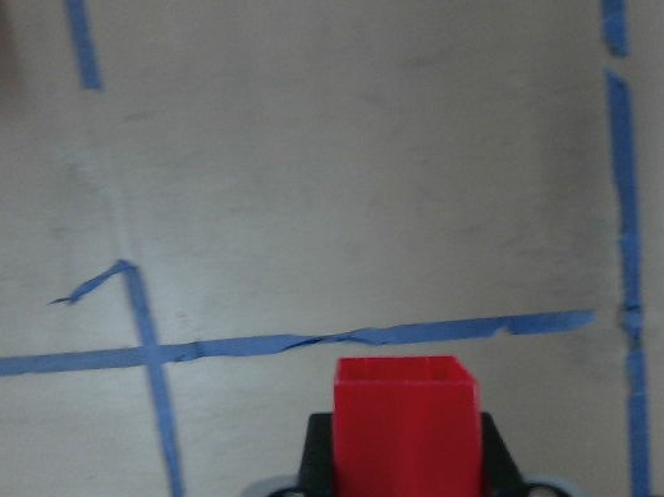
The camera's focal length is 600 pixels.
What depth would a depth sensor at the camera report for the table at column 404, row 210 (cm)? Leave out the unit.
27.8
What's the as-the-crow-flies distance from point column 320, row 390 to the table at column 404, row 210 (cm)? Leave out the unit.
10.2
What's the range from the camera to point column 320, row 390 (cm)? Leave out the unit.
30.4
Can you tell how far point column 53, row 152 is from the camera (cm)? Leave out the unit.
29.6
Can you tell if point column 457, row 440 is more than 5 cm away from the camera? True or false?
true
